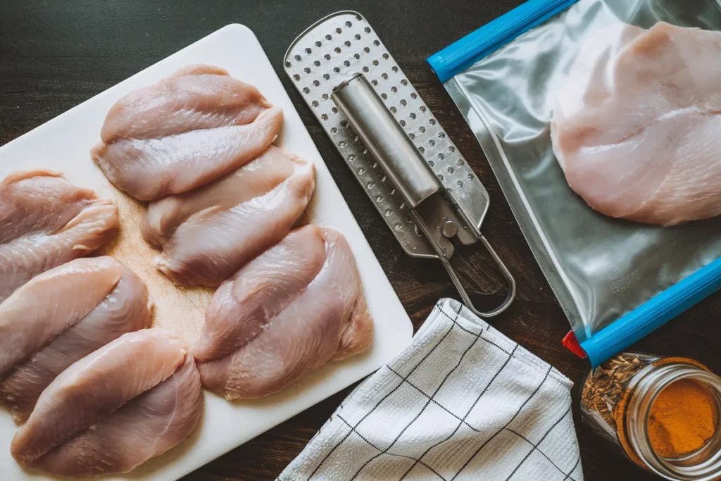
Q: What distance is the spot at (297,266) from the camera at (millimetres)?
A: 488mm.
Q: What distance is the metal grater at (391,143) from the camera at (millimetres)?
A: 484mm.
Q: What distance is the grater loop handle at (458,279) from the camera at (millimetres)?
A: 516mm.
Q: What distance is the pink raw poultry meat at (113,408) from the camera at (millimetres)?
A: 475mm.
